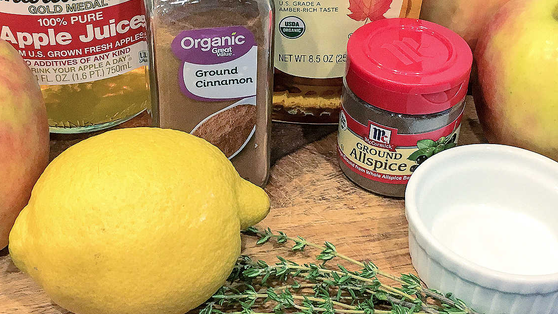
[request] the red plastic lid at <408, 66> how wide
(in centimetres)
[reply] 4.6
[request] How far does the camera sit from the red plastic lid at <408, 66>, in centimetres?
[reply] 44.2
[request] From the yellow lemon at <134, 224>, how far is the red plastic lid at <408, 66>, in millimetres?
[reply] 127
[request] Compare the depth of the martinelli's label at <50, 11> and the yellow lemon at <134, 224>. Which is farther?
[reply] martinelli's label
